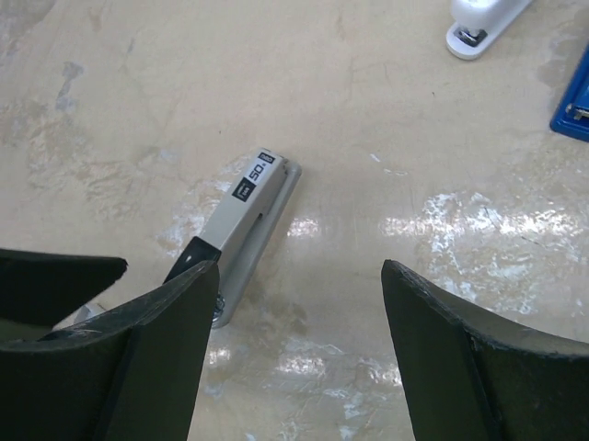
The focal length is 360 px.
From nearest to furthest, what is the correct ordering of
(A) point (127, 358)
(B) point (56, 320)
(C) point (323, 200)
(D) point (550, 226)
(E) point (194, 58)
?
(A) point (127, 358)
(B) point (56, 320)
(D) point (550, 226)
(C) point (323, 200)
(E) point (194, 58)

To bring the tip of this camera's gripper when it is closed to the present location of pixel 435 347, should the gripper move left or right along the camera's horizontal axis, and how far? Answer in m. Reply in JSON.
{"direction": "right", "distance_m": 0.035}

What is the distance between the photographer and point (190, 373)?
0.113m

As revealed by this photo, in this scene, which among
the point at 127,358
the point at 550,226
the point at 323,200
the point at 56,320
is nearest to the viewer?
the point at 127,358

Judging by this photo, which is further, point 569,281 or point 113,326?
point 569,281

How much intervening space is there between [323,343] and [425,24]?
25.4 cm

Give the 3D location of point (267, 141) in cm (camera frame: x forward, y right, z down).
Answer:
(30.5, -2.9, -7.2)

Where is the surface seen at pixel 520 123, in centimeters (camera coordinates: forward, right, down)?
(24.3, 14.9, -7.0)

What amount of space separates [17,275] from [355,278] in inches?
8.01

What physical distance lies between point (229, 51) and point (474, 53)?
20.6cm

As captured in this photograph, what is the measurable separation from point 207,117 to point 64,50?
8.66 inches

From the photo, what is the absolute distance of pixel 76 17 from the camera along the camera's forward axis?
40.2cm

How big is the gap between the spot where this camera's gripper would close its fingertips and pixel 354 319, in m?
0.131

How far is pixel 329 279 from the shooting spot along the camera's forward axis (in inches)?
10.78

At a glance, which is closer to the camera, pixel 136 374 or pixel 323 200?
pixel 136 374

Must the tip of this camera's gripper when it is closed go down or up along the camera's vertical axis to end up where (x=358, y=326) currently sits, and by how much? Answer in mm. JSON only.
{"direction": "down", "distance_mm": 55}

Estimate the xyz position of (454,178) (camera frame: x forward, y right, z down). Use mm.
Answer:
(253, 107, -33)

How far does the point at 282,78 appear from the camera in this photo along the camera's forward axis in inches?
12.10

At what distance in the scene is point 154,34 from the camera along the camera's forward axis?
36.2 centimetres

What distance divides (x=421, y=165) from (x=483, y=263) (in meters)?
0.080

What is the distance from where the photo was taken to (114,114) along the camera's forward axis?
0.366m

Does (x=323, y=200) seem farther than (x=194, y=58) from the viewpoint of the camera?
No

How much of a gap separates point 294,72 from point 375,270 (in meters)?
0.178

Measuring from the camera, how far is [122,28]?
1.238ft

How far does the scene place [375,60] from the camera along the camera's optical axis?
0.282m

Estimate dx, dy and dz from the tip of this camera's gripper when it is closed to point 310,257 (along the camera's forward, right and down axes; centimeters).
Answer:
(13.1, 0.8, 0.6)

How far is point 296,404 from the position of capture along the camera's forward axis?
0.270m
